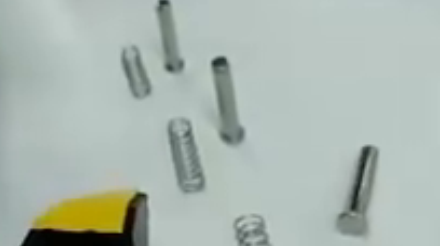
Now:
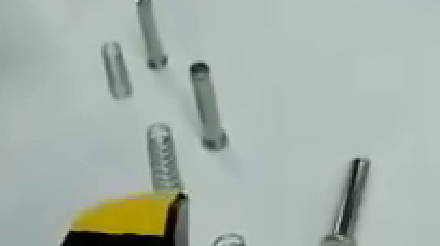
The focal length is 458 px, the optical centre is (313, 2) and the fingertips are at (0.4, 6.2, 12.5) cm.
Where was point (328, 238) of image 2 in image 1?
[343, 217]
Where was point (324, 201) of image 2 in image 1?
[337, 186]
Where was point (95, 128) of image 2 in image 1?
[117, 125]
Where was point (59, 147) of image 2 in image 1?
[82, 143]
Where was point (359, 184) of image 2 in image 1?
[369, 170]
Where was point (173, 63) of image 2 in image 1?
[191, 65]
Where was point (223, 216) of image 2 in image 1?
[243, 200]
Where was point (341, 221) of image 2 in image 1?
[353, 203]
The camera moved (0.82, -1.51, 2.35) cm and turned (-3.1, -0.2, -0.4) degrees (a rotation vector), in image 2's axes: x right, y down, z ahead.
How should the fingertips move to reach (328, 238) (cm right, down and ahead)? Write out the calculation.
Match in image 1: (343, 217)
Lens distortion: too large to triangulate
Estimated depth ~ 20.1 cm
Right of the camera ~ 0.7 cm
Down from the camera ~ 11.4 cm
Offset = (right, down, depth) - fingertips = (0.7, 11.4, 20.1) - (0.4, 6.2, 12.5) = (0.3, 5.2, 7.6) cm
Between the fingers? no
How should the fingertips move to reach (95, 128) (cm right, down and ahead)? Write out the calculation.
Match in image 1: (117, 125)
Lens distortion: too large to triangulate
Estimated depth ~ 27.2 cm
Right of the camera ~ -14.5 cm
Down from the camera ~ 8.4 cm
Offset = (right, down, depth) - fingertips = (-14.5, 8.4, 27.2) - (0.4, 6.2, 12.5) = (-14.9, 2.2, 14.7) cm
Between the fingers? no
